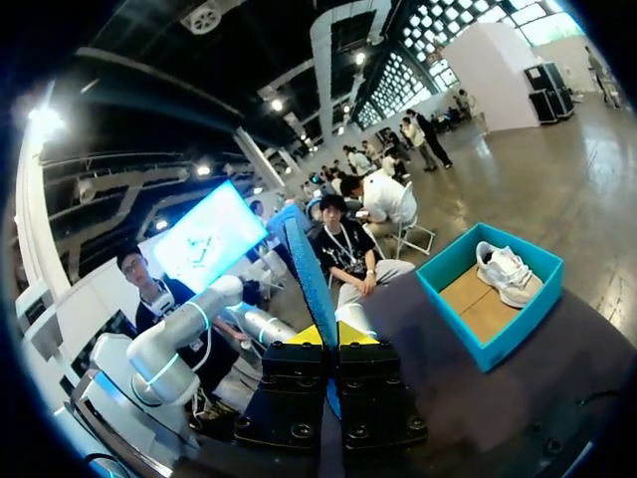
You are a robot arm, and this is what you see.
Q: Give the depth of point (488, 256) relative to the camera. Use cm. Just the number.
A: 52.1
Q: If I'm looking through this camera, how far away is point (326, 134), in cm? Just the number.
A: 658.8
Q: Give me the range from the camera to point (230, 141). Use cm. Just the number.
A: 563.4
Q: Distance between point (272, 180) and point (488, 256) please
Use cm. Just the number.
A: 660.8
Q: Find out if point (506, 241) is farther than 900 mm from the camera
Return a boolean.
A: false
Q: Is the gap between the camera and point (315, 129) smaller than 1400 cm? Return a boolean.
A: true
